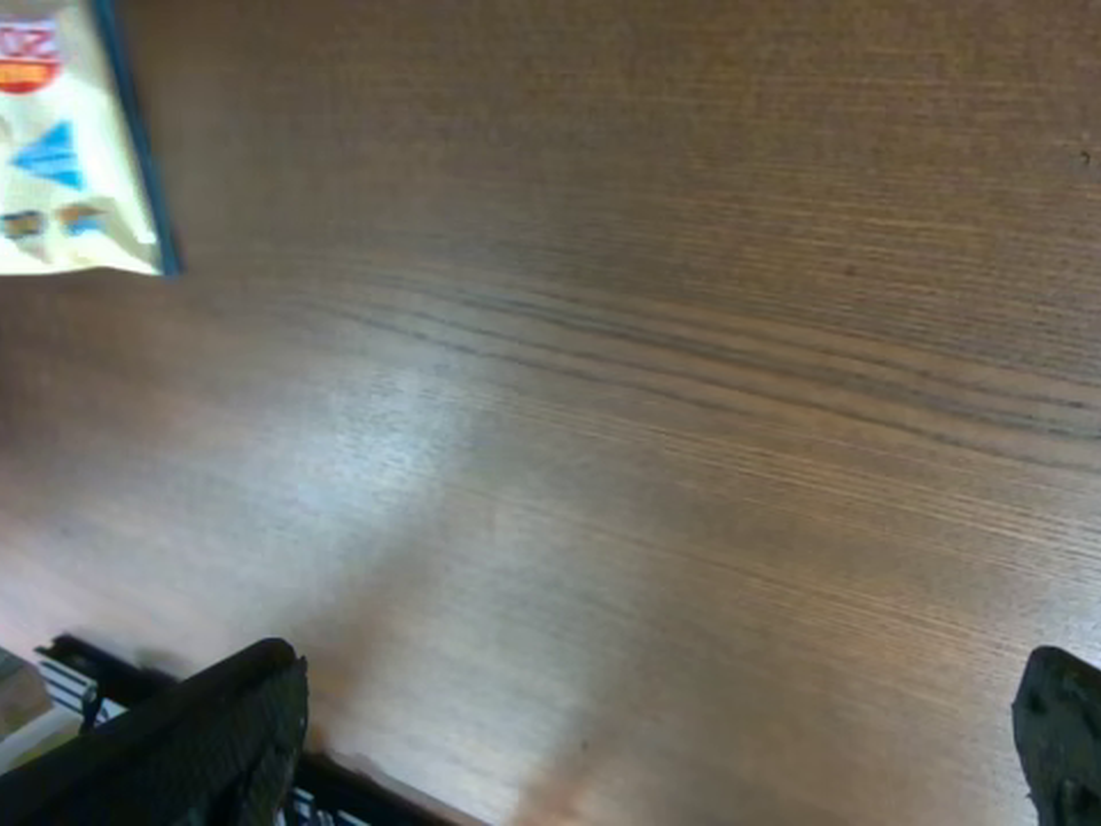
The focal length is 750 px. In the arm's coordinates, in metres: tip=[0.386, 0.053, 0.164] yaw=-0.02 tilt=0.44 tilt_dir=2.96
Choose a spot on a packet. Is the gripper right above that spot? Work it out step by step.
Packet: at (47, 209)
Spot straight below the gripper: (883, 349)
Offset right in the picture: about -0.407 m
Offset up in the picture: about 0.030 m
Picture right, in the arm's axes = (cos(yaw), sin(yaw)) = (cos(-0.02), sin(-0.02)) = (1.000, -0.020)
Picture up, in the arm's axes = (-sin(yaw), cos(yaw)) = (0.020, 1.000)
Move = offset right * picture right + offset up * picture up = -0.407 * (1.000, -0.020) + 0.030 * (0.020, 1.000) = (-0.406, 0.038) m
Goal = tip + move = (0.386, 0.053) + (-0.406, 0.038) = (-0.020, 0.091) m
Length of the move = sqrt((-0.406)^2 + 0.038^2) = 0.408 m
Lined up (within 0.02 m)? 0.408 >= 0.02, so no
